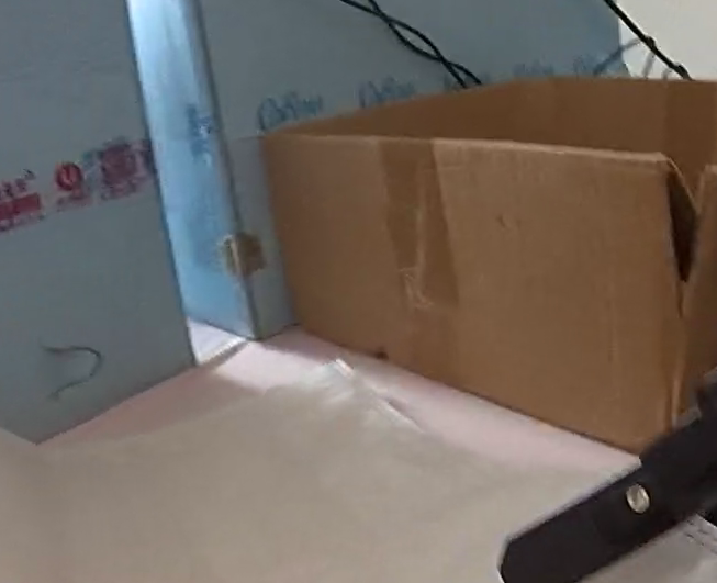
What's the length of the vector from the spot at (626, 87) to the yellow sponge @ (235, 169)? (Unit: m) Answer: This image doesn't seem to have a yellow sponge in it.
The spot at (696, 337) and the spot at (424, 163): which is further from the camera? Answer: the spot at (424, 163)
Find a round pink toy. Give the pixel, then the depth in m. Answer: I can't find the round pink toy in this picture.
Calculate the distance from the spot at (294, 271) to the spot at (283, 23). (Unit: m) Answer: 0.173 m
